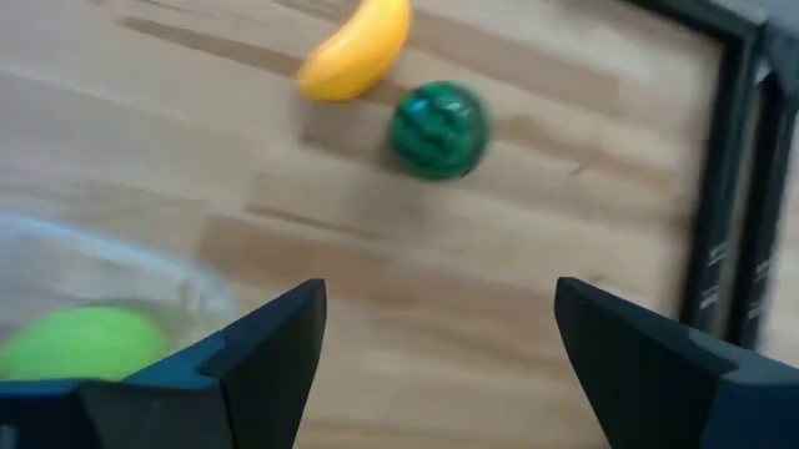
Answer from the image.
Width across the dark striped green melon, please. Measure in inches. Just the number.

2.4

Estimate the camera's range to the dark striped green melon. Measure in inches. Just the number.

9.6

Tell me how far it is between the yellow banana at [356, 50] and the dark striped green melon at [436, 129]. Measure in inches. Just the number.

2.7

